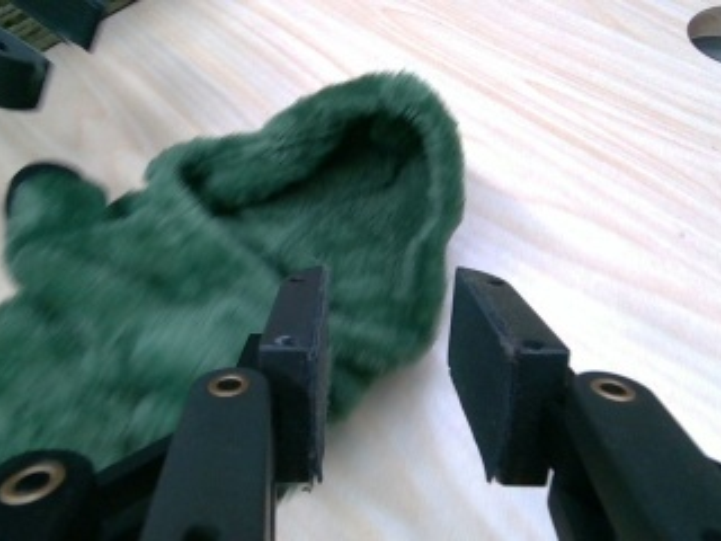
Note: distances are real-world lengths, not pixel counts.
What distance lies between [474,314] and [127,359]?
119mm

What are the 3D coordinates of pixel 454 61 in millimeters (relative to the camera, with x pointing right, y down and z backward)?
(49, -110, -261)

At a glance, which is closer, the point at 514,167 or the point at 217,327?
the point at 217,327

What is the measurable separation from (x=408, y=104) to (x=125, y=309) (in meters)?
0.118

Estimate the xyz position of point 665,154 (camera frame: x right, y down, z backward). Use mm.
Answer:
(135, -52, -222)

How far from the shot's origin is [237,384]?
0.070 metres

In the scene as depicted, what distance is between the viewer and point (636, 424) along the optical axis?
0.205 feet

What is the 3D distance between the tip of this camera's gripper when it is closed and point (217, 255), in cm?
7.6

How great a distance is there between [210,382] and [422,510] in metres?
0.118

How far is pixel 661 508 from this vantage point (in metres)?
0.050

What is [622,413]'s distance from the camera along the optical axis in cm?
6.4

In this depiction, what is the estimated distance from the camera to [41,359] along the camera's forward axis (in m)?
0.162

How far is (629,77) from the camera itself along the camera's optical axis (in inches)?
9.68

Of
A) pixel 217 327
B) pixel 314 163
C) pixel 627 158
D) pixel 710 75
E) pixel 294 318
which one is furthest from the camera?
pixel 710 75

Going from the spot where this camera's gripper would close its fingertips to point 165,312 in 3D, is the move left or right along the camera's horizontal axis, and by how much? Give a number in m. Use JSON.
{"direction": "left", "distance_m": 0.069}

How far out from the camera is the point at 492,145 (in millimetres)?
231

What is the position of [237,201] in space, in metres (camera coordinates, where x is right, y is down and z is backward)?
(-0.050, -0.028, -0.197)

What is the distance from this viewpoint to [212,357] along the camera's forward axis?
146mm

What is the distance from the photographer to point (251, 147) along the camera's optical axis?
191 millimetres

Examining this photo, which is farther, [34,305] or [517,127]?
[517,127]

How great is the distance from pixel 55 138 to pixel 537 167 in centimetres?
24.9

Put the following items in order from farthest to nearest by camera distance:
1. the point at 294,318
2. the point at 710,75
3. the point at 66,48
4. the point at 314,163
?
the point at 66,48, the point at 710,75, the point at 314,163, the point at 294,318

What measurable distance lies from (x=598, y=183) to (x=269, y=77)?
0.175 metres

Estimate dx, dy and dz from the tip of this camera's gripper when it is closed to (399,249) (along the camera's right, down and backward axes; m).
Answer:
(0.010, -0.015, -0.076)

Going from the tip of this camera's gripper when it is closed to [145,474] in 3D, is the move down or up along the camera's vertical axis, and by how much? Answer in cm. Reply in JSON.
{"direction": "down", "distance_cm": 2.0}

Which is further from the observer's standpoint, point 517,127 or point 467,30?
point 467,30

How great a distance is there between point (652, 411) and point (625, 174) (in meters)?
0.182
